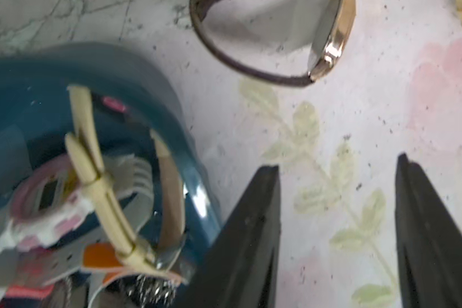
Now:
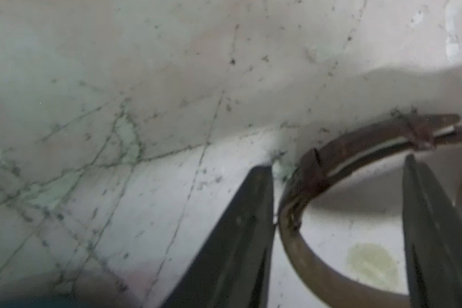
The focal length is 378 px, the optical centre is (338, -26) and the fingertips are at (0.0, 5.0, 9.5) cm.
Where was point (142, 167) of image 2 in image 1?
[85, 17]
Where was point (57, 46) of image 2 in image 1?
out of view
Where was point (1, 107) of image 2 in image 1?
out of view
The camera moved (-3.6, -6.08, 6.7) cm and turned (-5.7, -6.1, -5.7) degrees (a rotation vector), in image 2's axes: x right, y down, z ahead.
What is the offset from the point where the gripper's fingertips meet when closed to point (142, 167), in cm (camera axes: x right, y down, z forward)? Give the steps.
In image 1: (85, 17)
Lens distortion: small
Corrected for the turn = (85, 17) rotated by (5.7, 6.1, 5.7) degrees = (139, -44)
Parallax in y = -44 - 167 = -211 px
Pixels from centre = -44 - (-26) = -18 px
Depth = (focal length × move down - pixels from centre × move ahead) / parallax = (378 × (-6.08) - (-18) × 6.7) / (-211) = (-2298.24 - (-120.6)) / (-211) = -2177.64 / (-211) = 10.3 cm
Right of the camera ≈ -5.4 cm
Down from the camera ≈ 5.0 cm
From the fingertips = (right, down, depth) - fingertips = (-5.4, 5.0, 10.3) - (0.0, 5.0, 9.5) = (-5.4, 0.0, 0.8) cm
If I closed now, would that point be between the fingertips? no
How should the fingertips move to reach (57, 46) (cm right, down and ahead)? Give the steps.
In image 1: out of view, so can't triangulate
Depth by eye ≈ 9.7 cm
Right of the camera = (x - centre x) × depth / focal length = (57 - 338) × 9.7 / 378 = -7.2 cm
Down from the camera = (y - centre y) × depth / focal length = (46 - (-26)) × 9.7 / 378 = 1.8 cm
From the fingertips = (right, down, depth) - fingertips = (-7.2, 1.8, 9.7) - (0.0, 5.0, 9.5) = (-7.2, -3.2, 0.2) cm
If I closed now, would that point be between the fingertips? no
